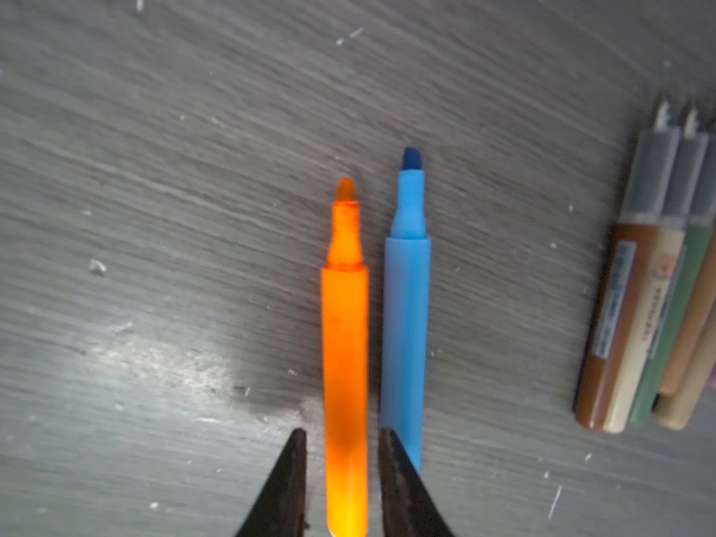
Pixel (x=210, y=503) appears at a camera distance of 11.0 centimeters.
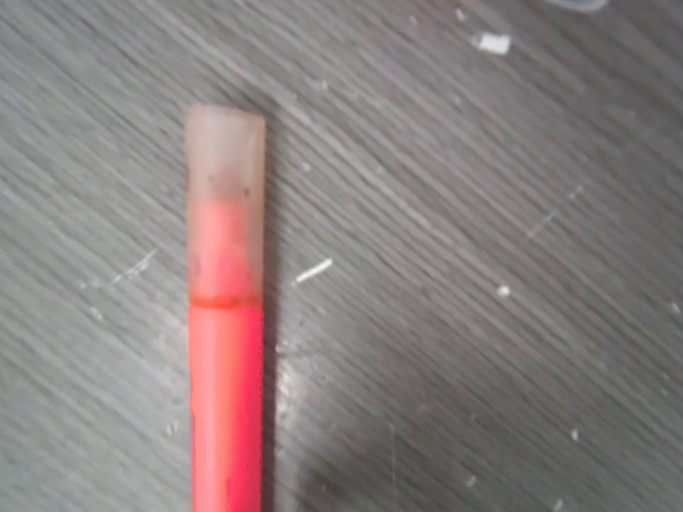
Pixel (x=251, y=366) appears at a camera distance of 9.1 centimeters.
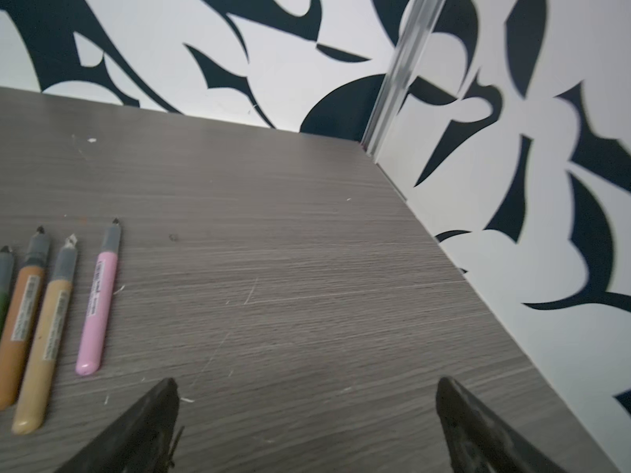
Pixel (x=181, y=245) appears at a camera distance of 22.7 centimeters.
